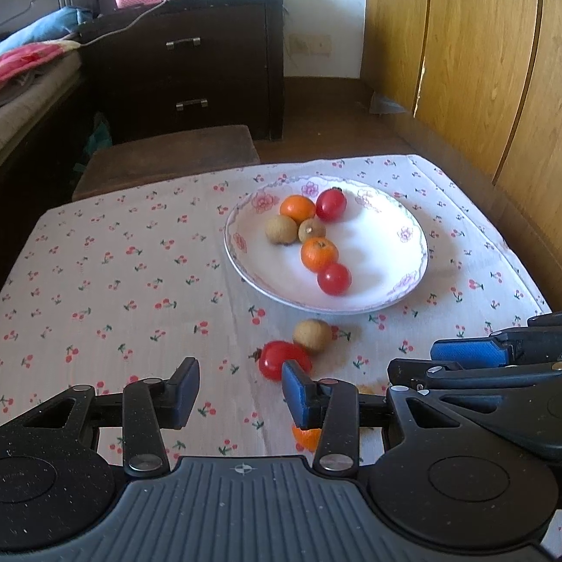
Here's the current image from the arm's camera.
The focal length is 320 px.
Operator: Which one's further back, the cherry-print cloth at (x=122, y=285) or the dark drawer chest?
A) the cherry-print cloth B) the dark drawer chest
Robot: B
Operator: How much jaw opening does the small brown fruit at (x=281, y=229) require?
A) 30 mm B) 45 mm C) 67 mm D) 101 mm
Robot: A
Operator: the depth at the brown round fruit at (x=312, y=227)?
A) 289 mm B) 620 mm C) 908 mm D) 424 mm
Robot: A
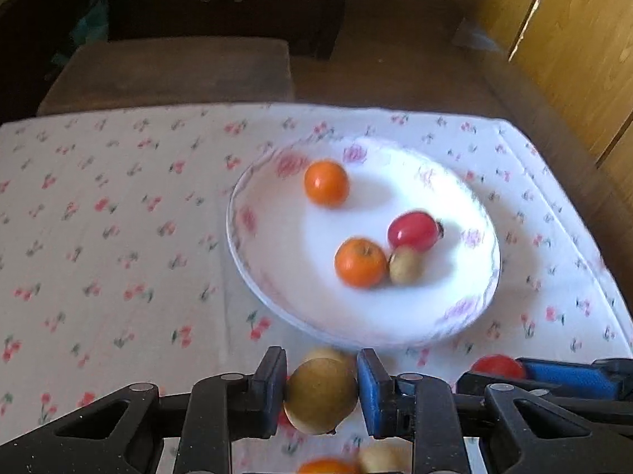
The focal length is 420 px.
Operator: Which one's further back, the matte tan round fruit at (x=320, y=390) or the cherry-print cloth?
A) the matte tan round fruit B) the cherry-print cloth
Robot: B
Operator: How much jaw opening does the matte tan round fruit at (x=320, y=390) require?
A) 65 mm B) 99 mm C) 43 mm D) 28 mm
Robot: D
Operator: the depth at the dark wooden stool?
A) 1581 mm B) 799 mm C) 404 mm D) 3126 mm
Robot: C
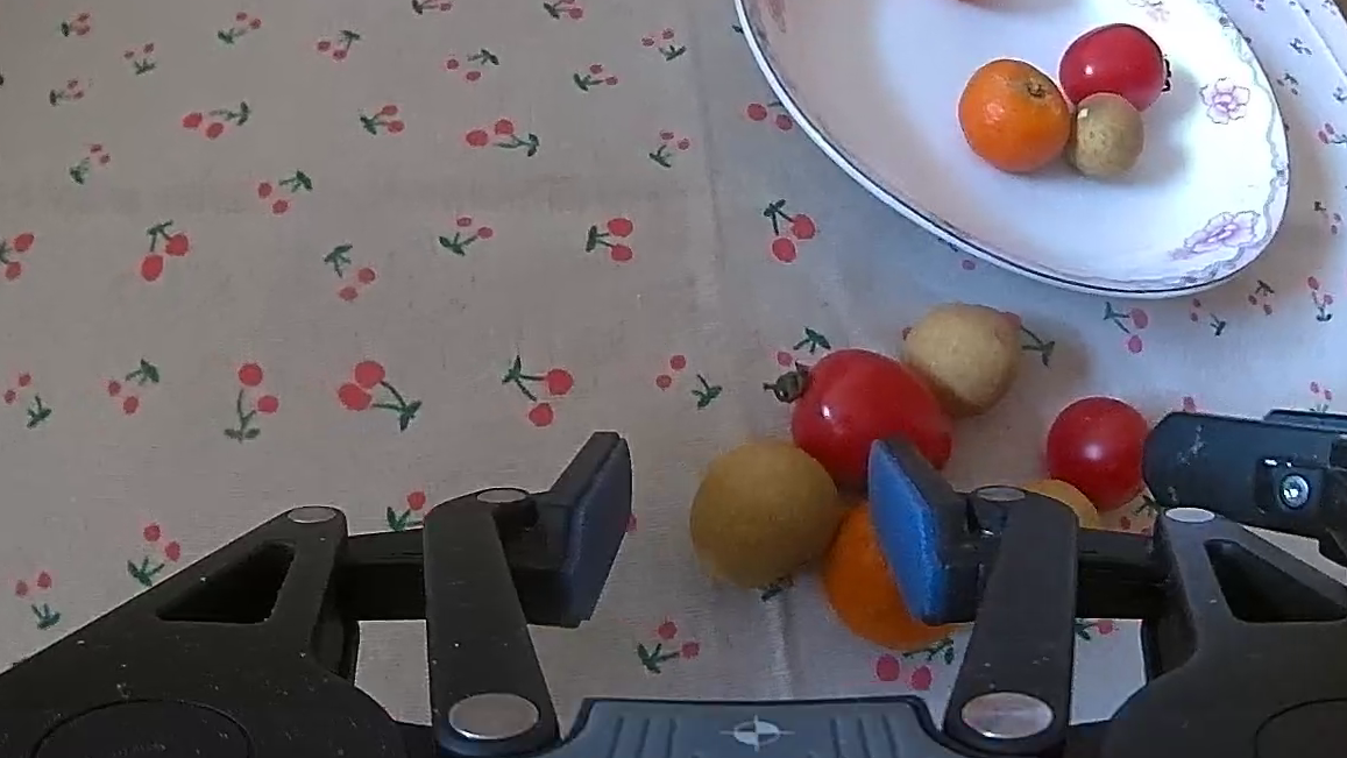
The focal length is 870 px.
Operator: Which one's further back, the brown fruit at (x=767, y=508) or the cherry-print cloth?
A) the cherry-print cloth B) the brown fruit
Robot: A
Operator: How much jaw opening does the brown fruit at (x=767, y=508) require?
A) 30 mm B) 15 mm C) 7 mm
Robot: A
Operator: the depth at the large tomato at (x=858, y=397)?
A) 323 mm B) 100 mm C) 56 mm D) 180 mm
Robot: D
